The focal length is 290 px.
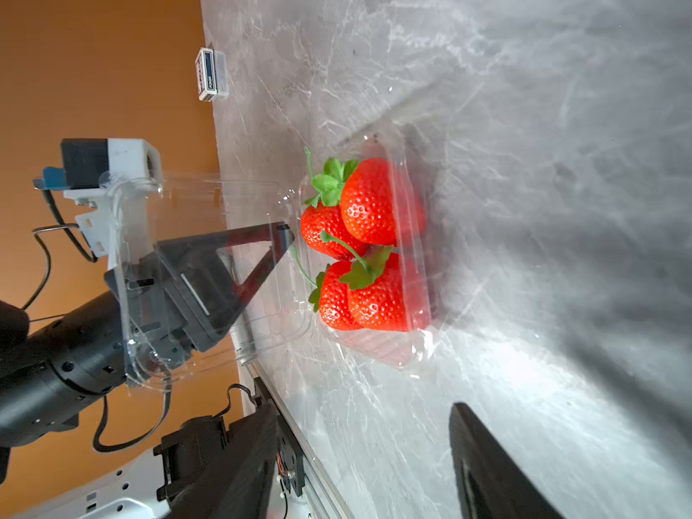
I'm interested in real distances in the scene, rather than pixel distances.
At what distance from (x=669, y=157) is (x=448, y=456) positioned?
0.151 m

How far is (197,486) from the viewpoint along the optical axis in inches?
2.64

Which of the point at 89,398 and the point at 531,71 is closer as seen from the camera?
the point at 531,71

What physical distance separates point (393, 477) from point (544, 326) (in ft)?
0.530

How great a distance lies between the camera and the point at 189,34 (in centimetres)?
58.3

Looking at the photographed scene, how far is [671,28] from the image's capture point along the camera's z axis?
0.066 meters

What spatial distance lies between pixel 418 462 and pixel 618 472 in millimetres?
111

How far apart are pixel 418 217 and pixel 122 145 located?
0.653 ft

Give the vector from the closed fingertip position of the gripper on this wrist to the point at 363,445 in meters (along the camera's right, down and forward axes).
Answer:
(0.008, 0.091, 0.141)

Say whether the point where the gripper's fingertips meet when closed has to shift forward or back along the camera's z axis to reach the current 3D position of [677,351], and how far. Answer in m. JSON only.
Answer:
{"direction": "back", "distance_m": 0.023}

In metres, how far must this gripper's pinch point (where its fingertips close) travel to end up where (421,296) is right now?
0.067

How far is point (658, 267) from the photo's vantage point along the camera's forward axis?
7.4 cm

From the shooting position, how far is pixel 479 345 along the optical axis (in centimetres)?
12.8

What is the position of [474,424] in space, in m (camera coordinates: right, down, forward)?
(0.036, 0.043, 0.080)

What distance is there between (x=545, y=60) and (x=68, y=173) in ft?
0.856

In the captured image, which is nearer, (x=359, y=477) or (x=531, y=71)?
(x=531, y=71)

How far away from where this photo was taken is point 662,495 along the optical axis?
0.081m

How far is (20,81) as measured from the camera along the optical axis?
1.611ft

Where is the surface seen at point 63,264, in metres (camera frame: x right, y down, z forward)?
(-0.491, 0.008, 0.539)

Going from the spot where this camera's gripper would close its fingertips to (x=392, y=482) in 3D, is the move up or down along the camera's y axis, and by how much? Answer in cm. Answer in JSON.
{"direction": "down", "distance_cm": 9.7}

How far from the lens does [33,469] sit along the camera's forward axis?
1.926 feet

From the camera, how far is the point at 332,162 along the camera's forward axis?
160 mm

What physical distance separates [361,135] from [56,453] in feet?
2.678

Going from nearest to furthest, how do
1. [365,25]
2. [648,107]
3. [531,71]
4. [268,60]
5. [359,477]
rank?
[648,107] → [531,71] → [365,25] → [359,477] → [268,60]

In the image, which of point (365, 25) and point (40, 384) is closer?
point (365, 25)

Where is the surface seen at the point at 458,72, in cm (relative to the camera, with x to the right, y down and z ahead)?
(4.7, -7.3, 11.7)

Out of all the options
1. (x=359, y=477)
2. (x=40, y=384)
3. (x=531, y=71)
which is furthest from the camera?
(x=359, y=477)
